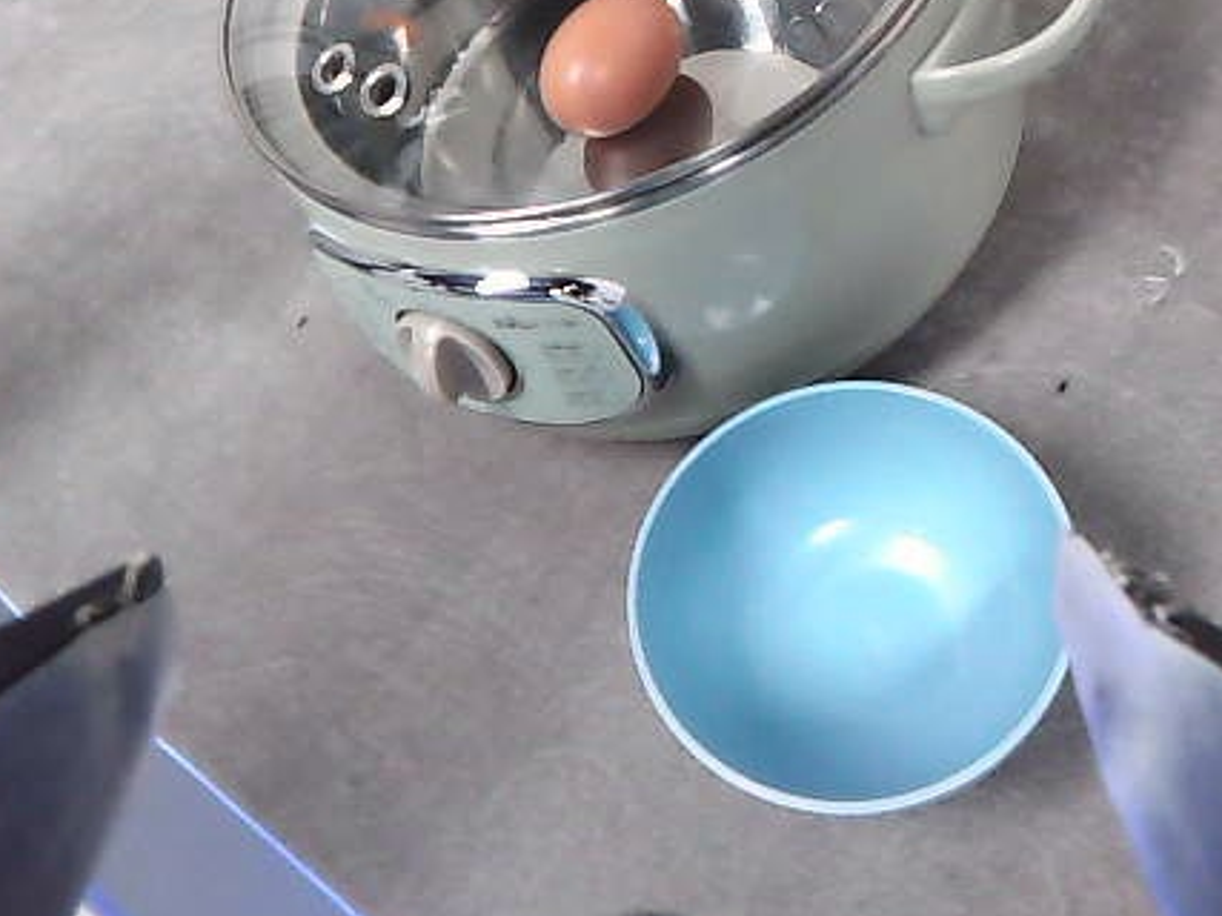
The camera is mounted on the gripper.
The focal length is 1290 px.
(1) How much jaw opening does the egg at pixel (616, 47) require? Tell me briefly.
Solution: About 5.3 cm, judging by the image.
(2) camera to the egg at pixel (616, 47) distance pls
Tell me briefly.
Solution: Depth: 42.9 cm.
(3) Depth of the bowl from the viewer? Tell me briefly.
Solution: Its depth is about 39.2 cm.
(4) how far the bowl at pixel (839, 596) from the egg at pixel (616, 47)
Tell me briefly.
Solution: Roughly 19.2 cm in a straight line.
